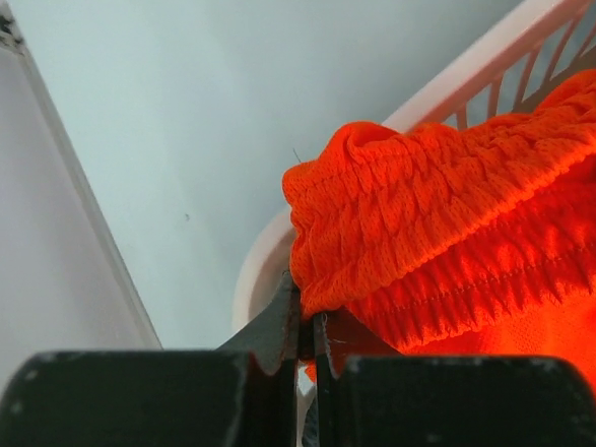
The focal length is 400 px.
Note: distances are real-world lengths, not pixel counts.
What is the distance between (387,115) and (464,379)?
337mm

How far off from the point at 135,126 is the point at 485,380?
0.473m

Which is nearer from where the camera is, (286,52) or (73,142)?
(286,52)

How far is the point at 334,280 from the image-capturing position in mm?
114

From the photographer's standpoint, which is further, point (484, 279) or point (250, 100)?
point (250, 100)

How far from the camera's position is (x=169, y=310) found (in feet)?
1.472

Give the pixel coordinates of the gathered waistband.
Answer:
(442, 202)

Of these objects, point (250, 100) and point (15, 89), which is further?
point (15, 89)

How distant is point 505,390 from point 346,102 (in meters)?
0.349

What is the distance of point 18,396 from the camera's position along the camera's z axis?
3.3 cm

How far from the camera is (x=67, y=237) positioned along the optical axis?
471 millimetres

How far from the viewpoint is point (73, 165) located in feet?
1.635

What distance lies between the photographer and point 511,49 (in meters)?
0.170

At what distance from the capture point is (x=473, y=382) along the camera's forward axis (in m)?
0.032

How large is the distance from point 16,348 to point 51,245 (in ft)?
0.400

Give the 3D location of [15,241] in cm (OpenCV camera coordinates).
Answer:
(-29.5, 1.9, 42.1)

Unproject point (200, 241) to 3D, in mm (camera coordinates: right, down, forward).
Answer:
(-103, 18, 426)

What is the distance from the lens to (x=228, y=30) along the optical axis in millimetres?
395
